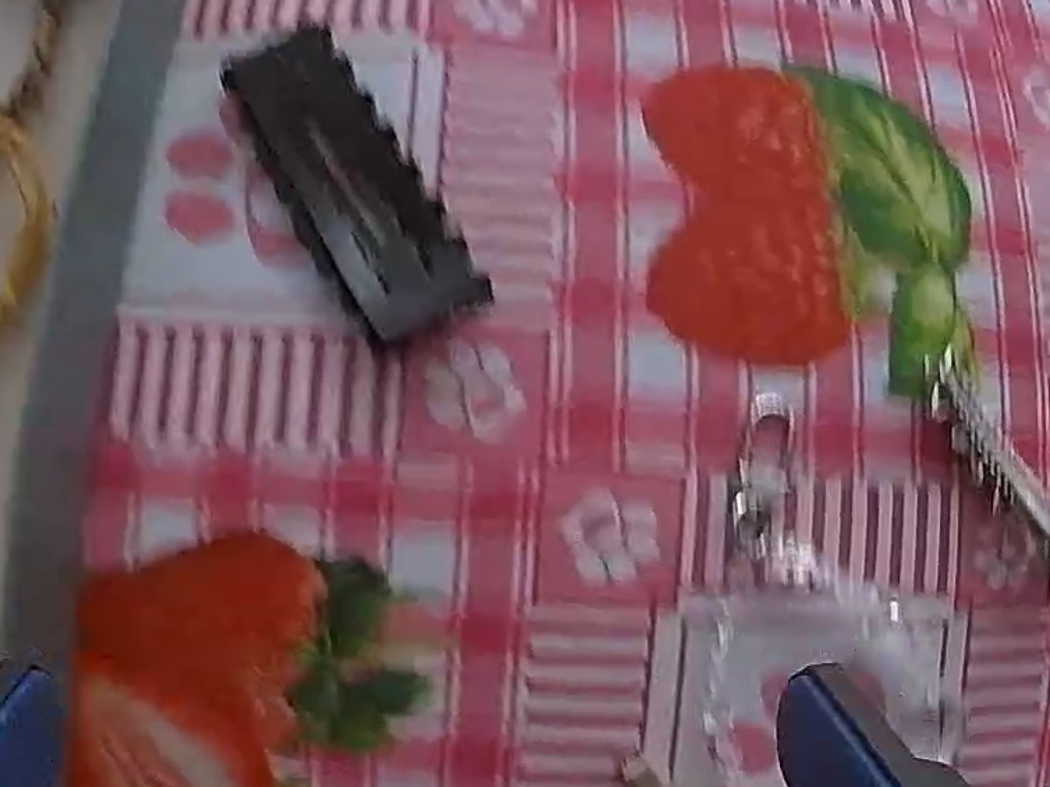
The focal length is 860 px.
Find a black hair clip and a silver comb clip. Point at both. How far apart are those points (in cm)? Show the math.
Black hair clip: at (355, 181), depth ~ 17.8 cm
Silver comb clip: at (1003, 467), depth ~ 16.2 cm
Offset in the image plane ~ 15.8 cm
Depth offset = 17.8 - 16.2 = 1.6 cm
Total distance = sqrt(offset in the image plane**2 + depth offset**2) = sqrt(15.8**2 + 1.6**2) = 15.9 cm
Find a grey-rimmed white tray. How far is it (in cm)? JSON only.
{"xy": [119, 84], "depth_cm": 16.3}
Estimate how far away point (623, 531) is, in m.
0.171
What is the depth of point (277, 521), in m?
0.174
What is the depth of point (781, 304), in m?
0.175
